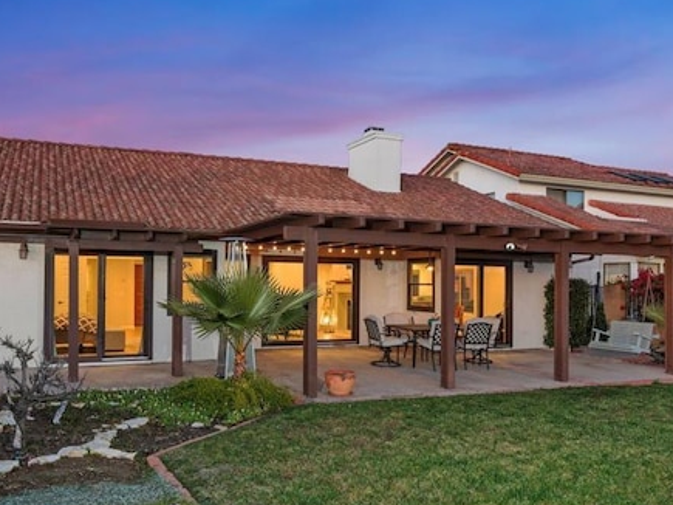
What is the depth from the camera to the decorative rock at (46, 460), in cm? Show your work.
Opposite edges: (27, 462), (60, 457)
Actual span across the view ≈ 33.0 cm
Span in the image = √((60 − 27)² + (462 − 457)²) = 33 px
Focal length ≈ 630 px
Distance = focal length × actual span / span in the image = 630 × 33.0 / 33 = 630.0 cm
